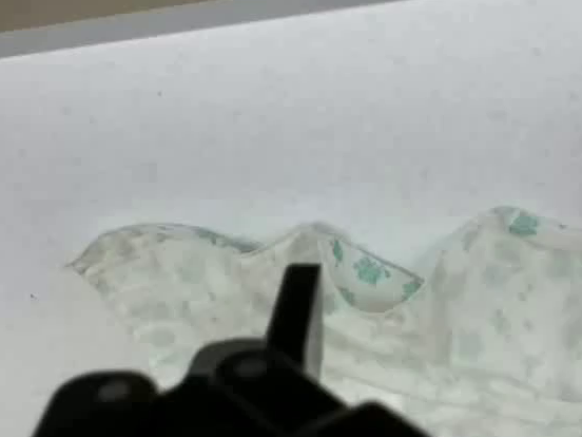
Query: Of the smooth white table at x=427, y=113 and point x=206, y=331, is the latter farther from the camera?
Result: Yes.
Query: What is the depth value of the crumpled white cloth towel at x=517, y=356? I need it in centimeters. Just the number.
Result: 35.4
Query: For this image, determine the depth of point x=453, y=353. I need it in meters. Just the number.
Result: 0.359
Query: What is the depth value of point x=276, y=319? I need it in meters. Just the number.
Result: 0.135
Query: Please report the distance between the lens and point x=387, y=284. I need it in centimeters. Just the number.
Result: 37.4
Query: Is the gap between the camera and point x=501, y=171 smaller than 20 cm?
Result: No.
